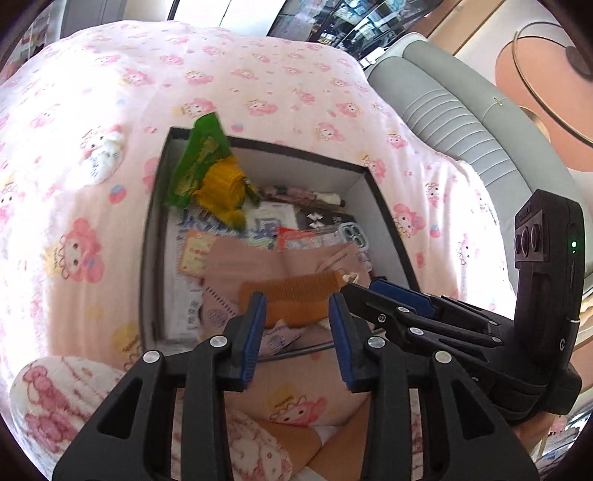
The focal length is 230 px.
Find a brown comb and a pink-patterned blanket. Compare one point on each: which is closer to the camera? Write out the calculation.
Brown comb: pixel (297, 301), depth ≈ 25.1 cm
Pink-patterned blanket: pixel (130, 79), depth ≈ 33.2 cm
Comparison: 25.1 < 33.2
Closer to the camera: brown comb
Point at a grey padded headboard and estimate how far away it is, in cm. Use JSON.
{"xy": [447, 92], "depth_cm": 70.9}
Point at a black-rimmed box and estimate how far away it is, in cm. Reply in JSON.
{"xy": [268, 164], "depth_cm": 30.1}
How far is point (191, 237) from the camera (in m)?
0.262
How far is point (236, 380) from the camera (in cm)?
6.9
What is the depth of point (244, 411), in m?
0.196
